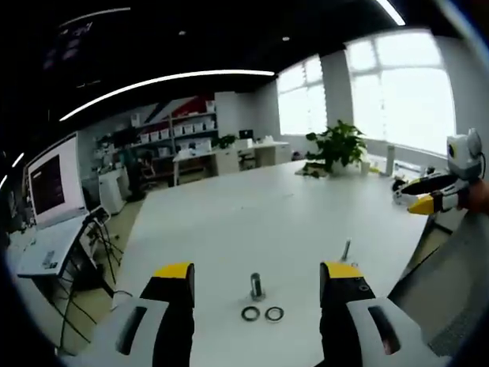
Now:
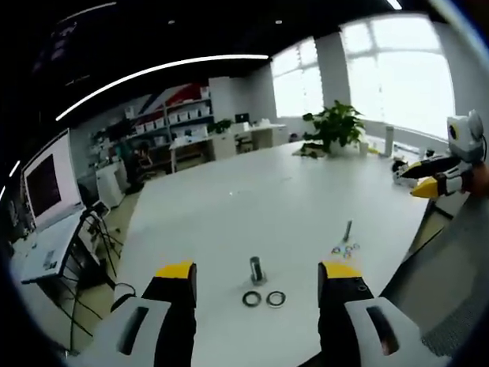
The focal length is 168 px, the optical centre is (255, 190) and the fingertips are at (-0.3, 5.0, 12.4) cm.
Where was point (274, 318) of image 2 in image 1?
[272, 332]
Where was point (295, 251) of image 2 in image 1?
[295, 267]
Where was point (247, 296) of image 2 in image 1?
[246, 311]
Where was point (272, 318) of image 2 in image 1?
[271, 332]
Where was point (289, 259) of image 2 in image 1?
[289, 276]
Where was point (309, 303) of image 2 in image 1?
[308, 315]
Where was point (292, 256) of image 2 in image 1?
[292, 273]
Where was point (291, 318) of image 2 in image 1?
[289, 332]
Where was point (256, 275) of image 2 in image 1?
[255, 291]
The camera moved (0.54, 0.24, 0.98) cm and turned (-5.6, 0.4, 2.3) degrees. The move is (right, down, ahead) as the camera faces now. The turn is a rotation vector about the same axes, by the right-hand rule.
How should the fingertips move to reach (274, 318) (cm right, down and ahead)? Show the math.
Match in image 1: (272, 332)
Lens distortion: too large to triangulate
Depth by eye ≈ 22.1 cm
Right of the camera ≈ 3.3 cm
Down from the camera ≈ 21.4 cm
From the fingertips = (right, down, depth) - fingertips = (3.3, 21.4, 22.1) - (-0.3, 5.0, 12.4) = (3.6, 16.4, 9.7) cm
Would closing now pinch that exact spot? no
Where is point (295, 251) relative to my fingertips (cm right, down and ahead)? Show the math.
Match in image 1: (295, 267)
Lens distortion: small
Corrected for the turn = (295, 267) rotated by (5.6, -0.4, -2.3) degrees = (295, 246)
Parallax in y = 246 - 251 = -5 px, too small to triangulate
Depth by eye ≈ 35.9 cm
Right of the camera ≈ 9.3 cm
Down from the camera ≈ 13.8 cm
From the fingertips = (right, down, depth) - fingertips = (9.3, 13.8, 35.9) - (-0.3, 5.0, 12.4) = (9.6, 8.8, 23.5) cm
Would closing now pinch that exact spot? no
